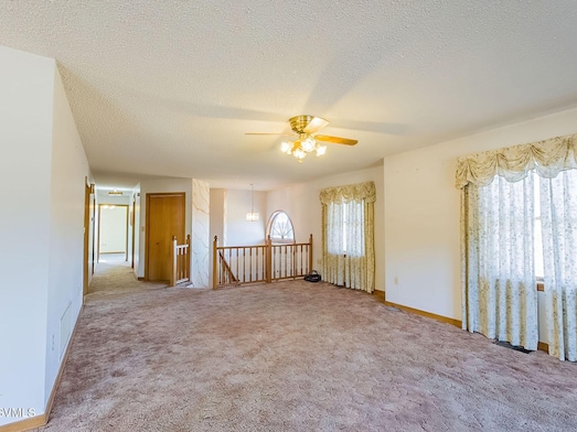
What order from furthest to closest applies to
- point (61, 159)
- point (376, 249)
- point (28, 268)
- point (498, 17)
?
point (376, 249), point (61, 159), point (28, 268), point (498, 17)

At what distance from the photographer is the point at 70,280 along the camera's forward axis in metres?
3.15

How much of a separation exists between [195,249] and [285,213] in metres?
2.69

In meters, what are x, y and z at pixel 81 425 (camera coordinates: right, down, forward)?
(-1.30, 1.32, 1.88)

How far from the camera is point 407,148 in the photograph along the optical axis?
161 inches

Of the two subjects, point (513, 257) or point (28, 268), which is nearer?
point (28, 268)

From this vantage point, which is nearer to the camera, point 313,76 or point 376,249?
point 313,76

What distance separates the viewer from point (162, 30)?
168 cm

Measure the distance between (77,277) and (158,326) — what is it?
4.25ft

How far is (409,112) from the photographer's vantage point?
2.82 metres

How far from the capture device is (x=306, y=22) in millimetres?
1586

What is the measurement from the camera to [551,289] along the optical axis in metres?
2.74

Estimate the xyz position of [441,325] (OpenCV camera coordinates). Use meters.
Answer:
(1.96, 1.40, 3.60)

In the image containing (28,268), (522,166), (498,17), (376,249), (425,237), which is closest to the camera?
(498,17)

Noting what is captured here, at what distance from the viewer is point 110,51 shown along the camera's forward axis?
1.90 m

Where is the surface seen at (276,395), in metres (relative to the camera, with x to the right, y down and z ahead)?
(-0.08, 1.34, 2.17)

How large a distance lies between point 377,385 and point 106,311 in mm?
4028

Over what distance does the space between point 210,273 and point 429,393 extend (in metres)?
6.36

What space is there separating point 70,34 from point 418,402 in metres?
3.27

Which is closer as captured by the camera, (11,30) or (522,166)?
(11,30)

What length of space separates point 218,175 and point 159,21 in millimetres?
5037

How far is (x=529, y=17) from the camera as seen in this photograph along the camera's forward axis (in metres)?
1.52

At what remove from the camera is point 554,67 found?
1.99m
